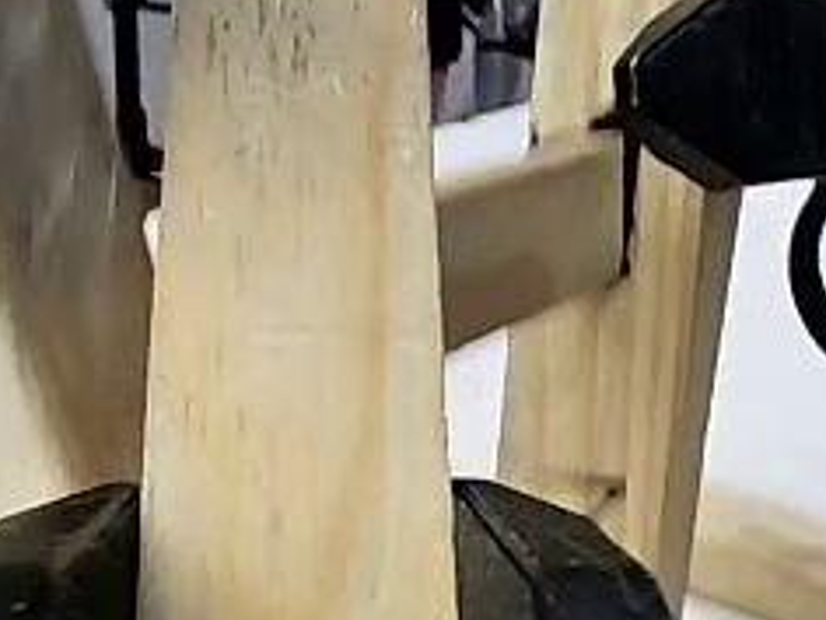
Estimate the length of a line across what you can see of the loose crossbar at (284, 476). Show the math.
Real span ~ 2.7 cm
Opposite edges: (145, 476), (446, 476)
Apparent span = 446 - 145 = 301 px
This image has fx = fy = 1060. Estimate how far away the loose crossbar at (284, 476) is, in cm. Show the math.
Distance from the camera = focal length * real span / apparent span = 1060 * 2.7 / 301 = 9.5 cm
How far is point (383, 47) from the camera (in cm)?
11.3
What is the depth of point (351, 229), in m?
0.10
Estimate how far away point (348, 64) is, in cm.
11.2
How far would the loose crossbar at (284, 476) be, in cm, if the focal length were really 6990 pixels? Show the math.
Distance from the camera = focal length * real span / apparent span = 6990 * 2.7 / 301 = 62.7 cm
